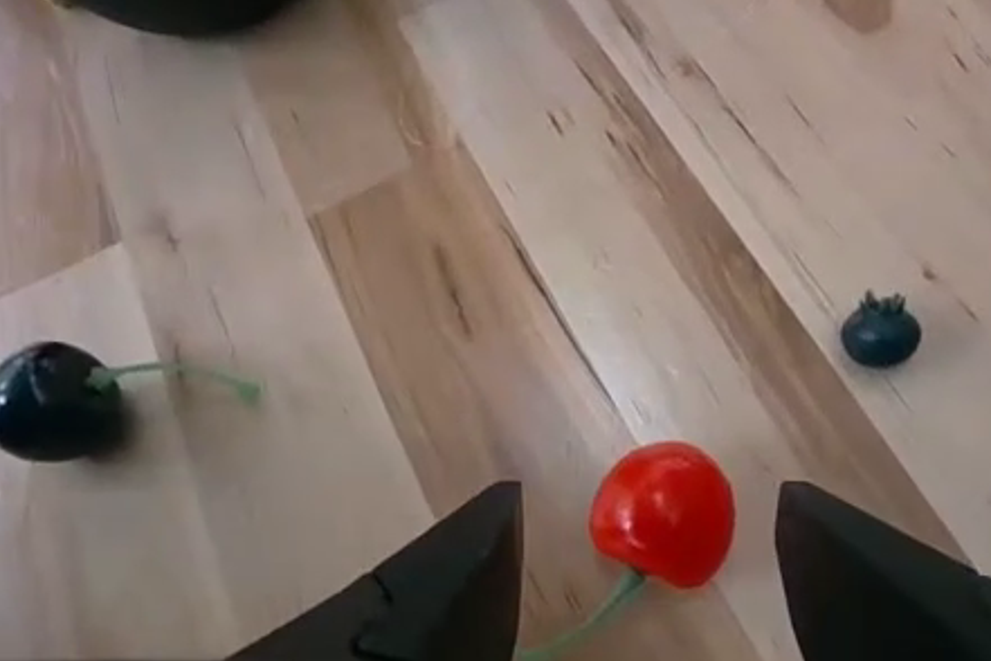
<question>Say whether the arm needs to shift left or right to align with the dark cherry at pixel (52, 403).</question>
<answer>left</answer>
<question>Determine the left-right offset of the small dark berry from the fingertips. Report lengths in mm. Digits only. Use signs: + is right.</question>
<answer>+47</answer>
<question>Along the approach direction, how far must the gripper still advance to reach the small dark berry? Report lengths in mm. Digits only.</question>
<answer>44</answer>
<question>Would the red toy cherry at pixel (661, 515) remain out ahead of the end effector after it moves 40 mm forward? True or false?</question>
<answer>False.</answer>
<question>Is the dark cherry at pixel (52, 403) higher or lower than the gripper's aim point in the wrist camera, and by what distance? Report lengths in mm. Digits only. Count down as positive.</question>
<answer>-2</answer>
